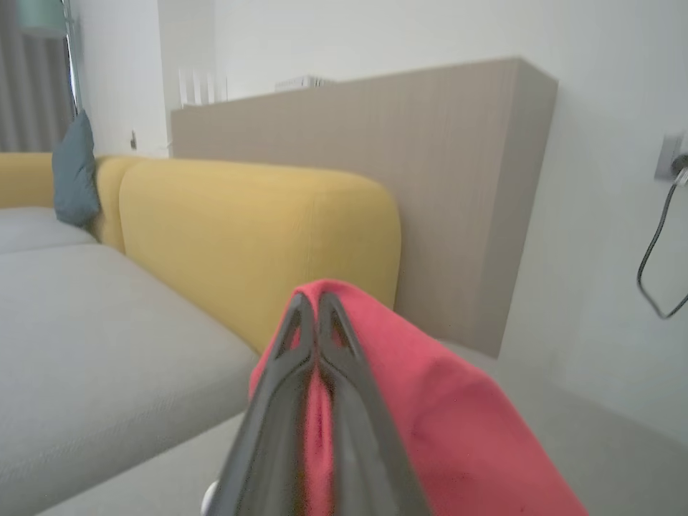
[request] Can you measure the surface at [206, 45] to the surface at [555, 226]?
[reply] 66.6 in
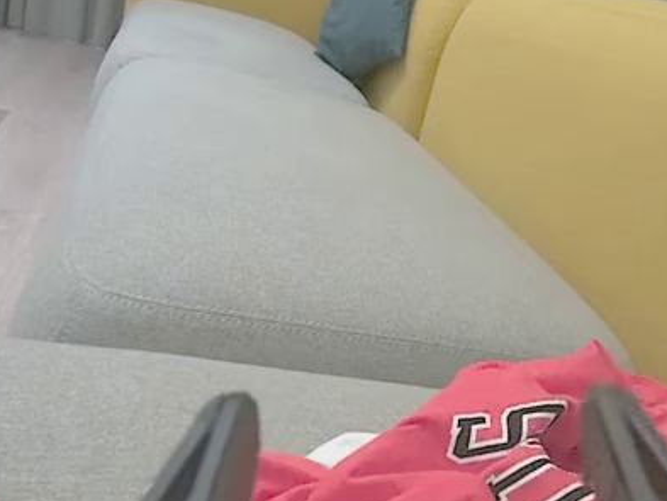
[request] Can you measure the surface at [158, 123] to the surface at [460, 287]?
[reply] 19.0 in
